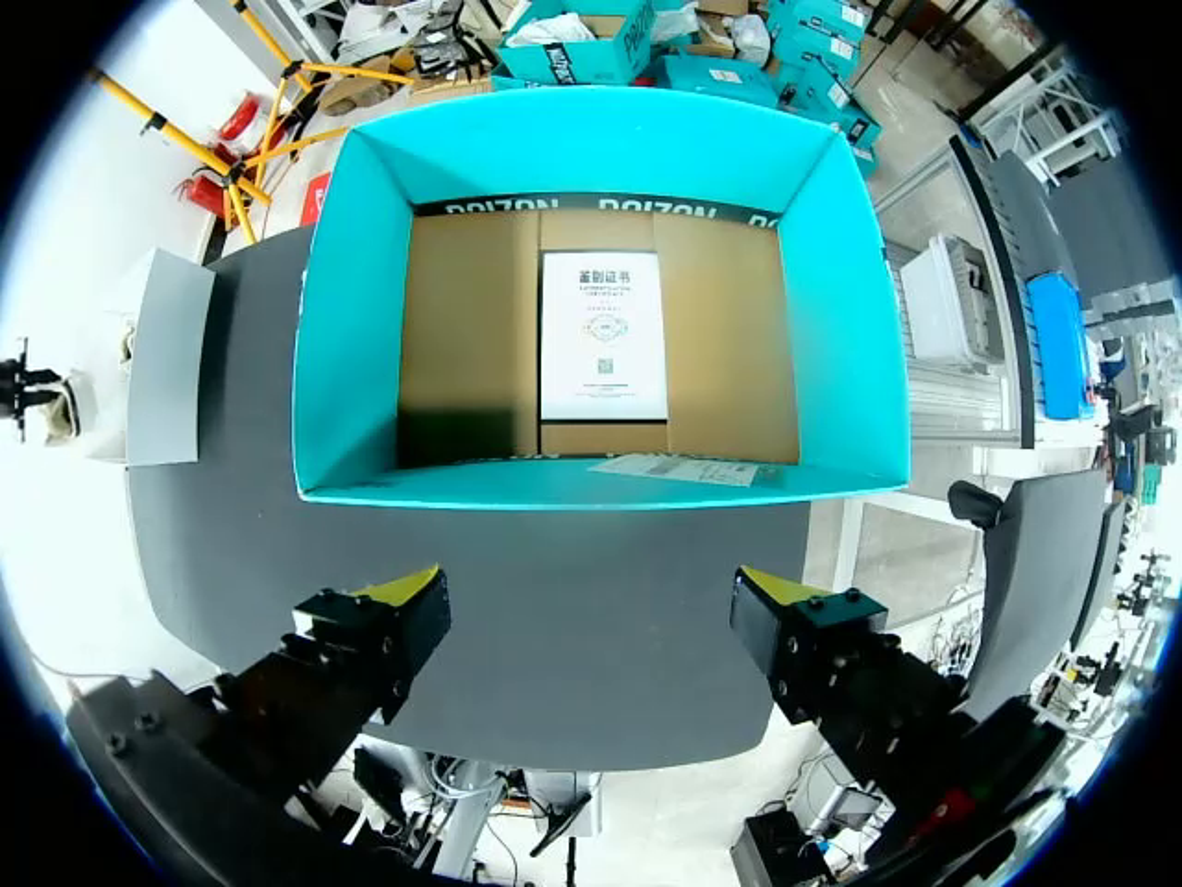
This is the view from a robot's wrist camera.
> Say which is more distant from the camera: the white printed card or the teal box.
[1] the teal box
[2] the white printed card
[2]
> Can you estimate how wide the white printed card actually is?
[1] 112 mm
[2] 416 mm
[3] 216 mm
[4] 801 mm
[1]
> What distance separates the teal box at pixel x=349, y=276 from the white printed card at pixel x=603, y=333?
[1] 334 mm
[2] 227 mm
[2]
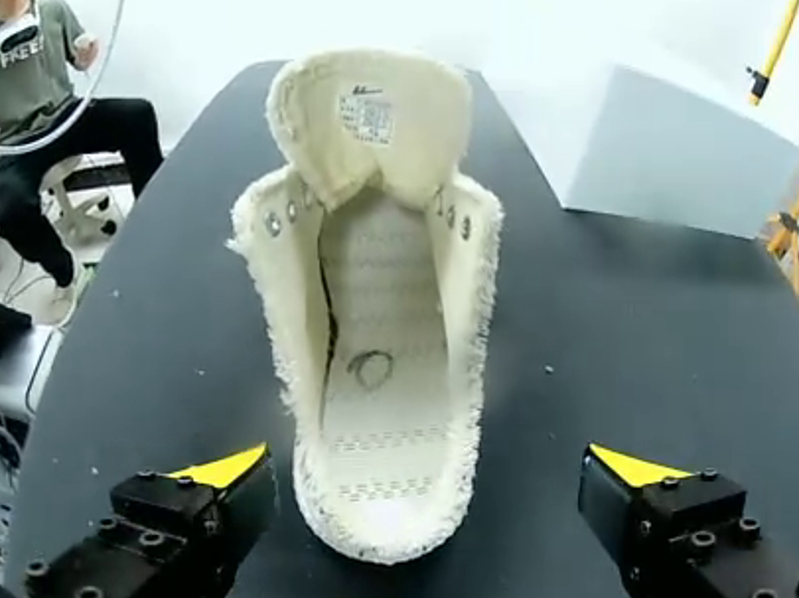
> Say which is more distant from the camera: the shoebox or the shoe.
[1] the shoe
[2] the shoebox
[2]
> Can you estimate how wide the shoe actually is?
[1] 216 mm
[2] 136 mm
[3] 85 mm
[3]
> What distance separates the shoebox at pixel x=667, y=137 from the shoe at pixel x=373, y=316?
[1] 287 mm
[2] 103 mm
[3] 145 mm
[4] 204 mm
[1]
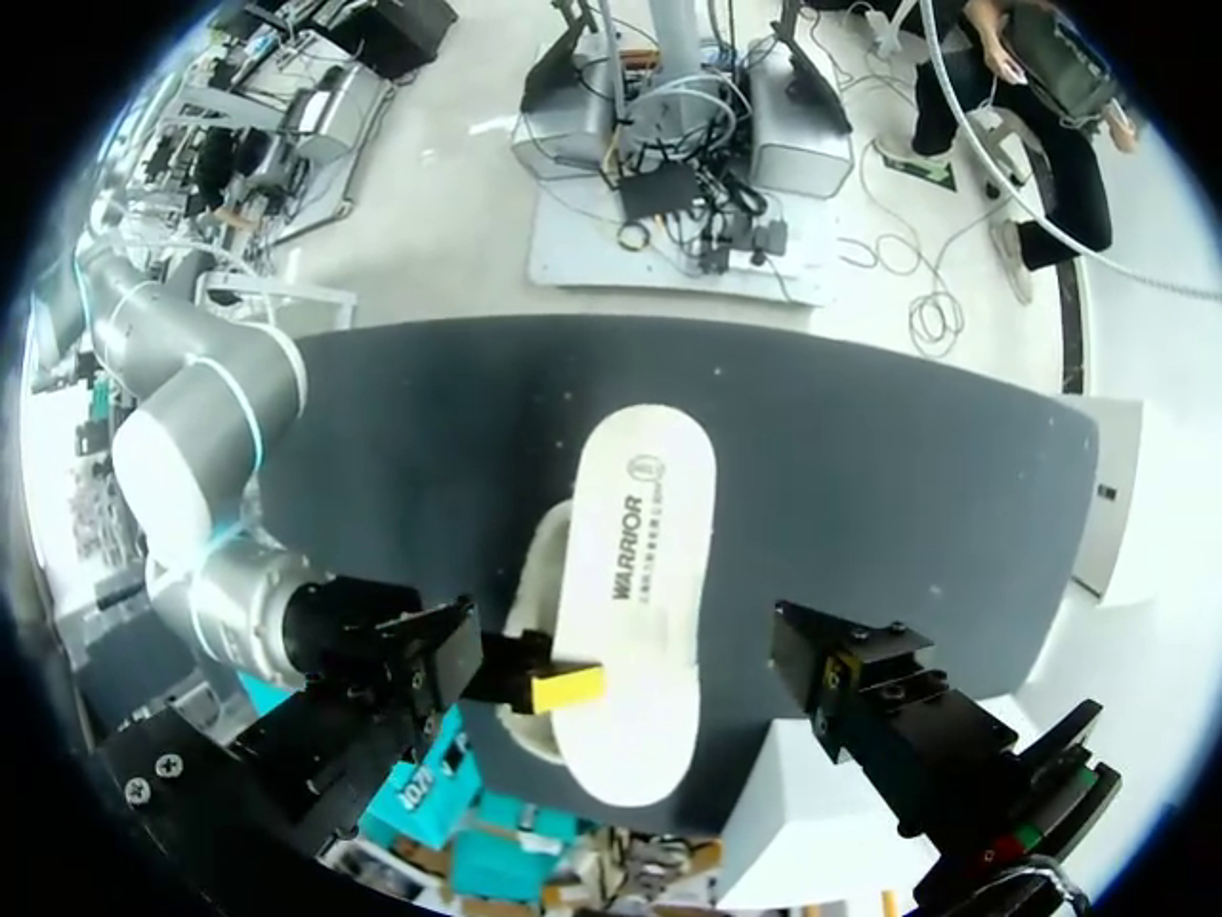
> Can you estimate how wide the insole actually is?
[1] 69 mm
[2] 19 mm
[3] 36 mm
[1]
